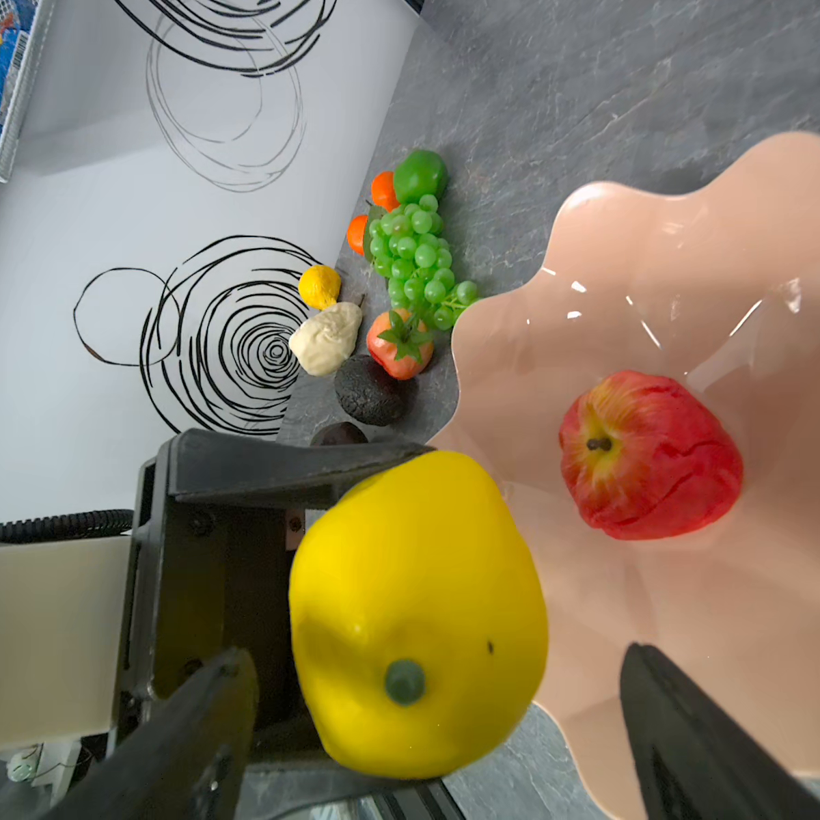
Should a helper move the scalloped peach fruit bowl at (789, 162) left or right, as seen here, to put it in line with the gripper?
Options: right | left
left
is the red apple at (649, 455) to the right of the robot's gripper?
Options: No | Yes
Yes
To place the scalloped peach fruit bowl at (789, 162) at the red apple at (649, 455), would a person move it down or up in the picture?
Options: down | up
down
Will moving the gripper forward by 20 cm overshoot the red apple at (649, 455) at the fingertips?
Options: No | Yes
Yes
